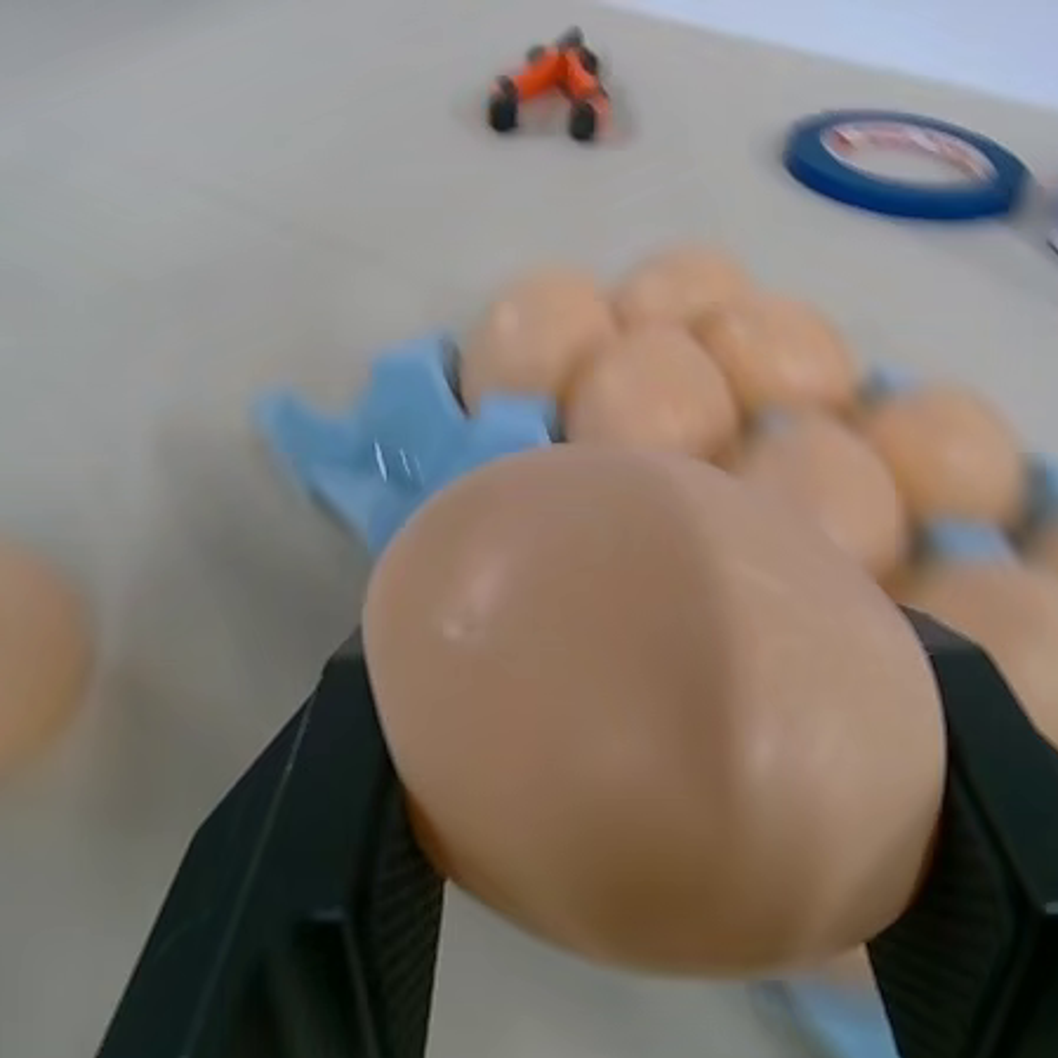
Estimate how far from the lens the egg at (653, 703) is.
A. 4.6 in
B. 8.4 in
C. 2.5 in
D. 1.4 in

C

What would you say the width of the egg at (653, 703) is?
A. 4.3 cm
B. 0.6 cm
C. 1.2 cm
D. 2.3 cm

A

